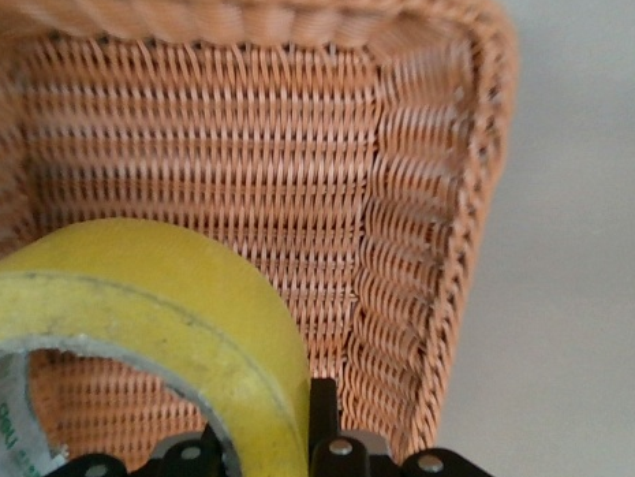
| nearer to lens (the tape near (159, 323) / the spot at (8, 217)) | tape near (159, 323) |
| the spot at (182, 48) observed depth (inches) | 9.3 |
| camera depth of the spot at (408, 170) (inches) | 9.9 |
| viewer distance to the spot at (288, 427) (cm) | 12.1 |
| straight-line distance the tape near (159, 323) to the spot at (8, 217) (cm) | 17.8 |
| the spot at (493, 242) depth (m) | 0.308 |
